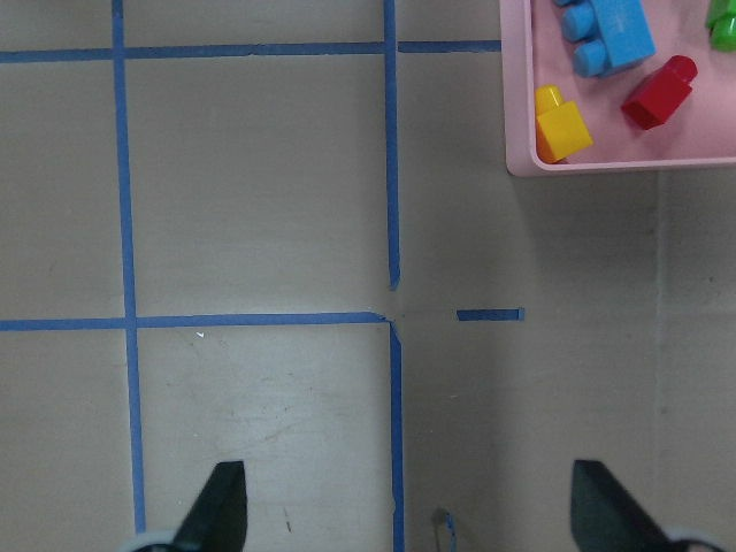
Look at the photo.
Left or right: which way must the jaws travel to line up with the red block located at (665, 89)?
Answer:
Right.
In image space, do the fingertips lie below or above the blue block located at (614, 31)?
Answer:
Below.
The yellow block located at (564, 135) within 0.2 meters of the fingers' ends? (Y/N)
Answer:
N.
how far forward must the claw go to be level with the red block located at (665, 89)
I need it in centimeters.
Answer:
Roughly 30.2 centimeters.
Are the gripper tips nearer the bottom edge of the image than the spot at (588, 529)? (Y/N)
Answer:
N.
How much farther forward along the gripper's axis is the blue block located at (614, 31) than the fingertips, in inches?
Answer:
Roughly 11.9 inches.
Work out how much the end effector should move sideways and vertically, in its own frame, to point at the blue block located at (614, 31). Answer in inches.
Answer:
7.2 inches to the right / 8.9 inches up.
